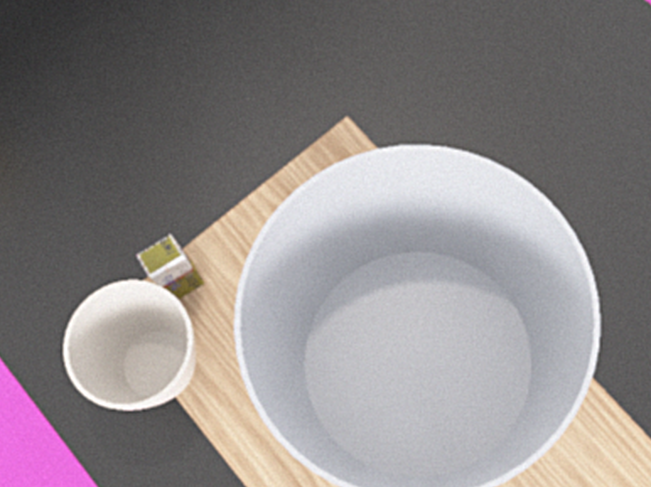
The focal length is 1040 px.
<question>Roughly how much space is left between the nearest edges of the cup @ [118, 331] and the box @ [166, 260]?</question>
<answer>~0.006 m</answer>
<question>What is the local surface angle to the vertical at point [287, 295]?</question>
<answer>~9°</answer>
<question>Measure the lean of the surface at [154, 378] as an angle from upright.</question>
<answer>~90°</answer>
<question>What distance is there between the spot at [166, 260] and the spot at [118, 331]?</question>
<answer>~0.072 m</answer>
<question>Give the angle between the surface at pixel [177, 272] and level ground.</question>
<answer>~89°</answer>
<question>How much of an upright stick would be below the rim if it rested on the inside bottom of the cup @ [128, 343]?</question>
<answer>~0.078 m</answer>
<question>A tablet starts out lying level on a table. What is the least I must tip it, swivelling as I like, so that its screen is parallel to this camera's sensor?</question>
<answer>~17°</answer>
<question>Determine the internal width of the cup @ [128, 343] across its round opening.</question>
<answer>~0.078 m</answer>
